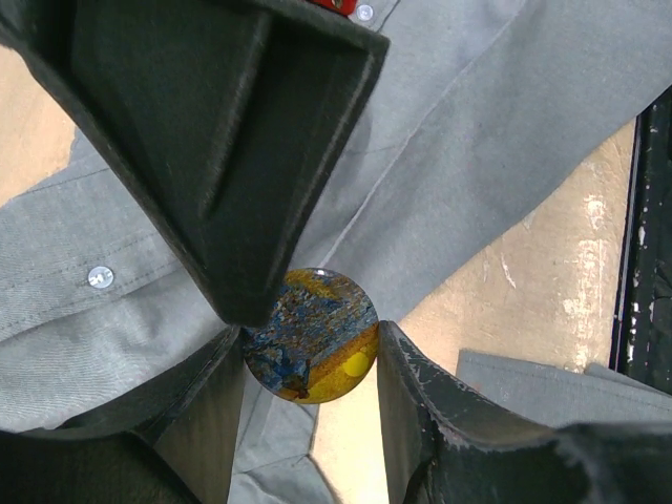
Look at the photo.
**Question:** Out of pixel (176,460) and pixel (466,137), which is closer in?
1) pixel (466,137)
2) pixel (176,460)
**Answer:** 2)

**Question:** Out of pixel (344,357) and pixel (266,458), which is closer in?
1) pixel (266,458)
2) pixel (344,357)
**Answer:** 2)

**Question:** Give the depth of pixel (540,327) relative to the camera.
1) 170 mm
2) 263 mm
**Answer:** 2)

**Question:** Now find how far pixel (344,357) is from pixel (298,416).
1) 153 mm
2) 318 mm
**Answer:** 1)

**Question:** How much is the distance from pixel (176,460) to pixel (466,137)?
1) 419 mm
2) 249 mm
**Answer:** 2)

